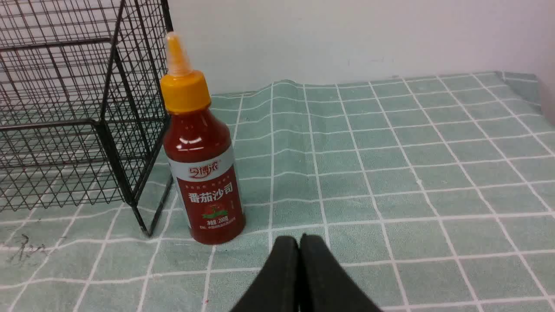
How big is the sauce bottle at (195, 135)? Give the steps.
True span ≈ 17.0 cm
Opposite edges: (166, 36), (226, 241)
Span in the image = √((226 − 166)² + (241 − 36)²) = 214 px
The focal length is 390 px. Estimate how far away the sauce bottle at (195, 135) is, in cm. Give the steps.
Depth = focal length × true span / span in the image = 390 × 17.0 / 214 = 31.0 cm
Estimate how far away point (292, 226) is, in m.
0.347
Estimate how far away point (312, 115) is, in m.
0.513
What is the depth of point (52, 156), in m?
0.467
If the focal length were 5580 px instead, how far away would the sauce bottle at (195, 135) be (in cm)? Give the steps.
Depth = focal length × true span / span in the image = 5580 × 17.0 / 214 = 443.3 cm
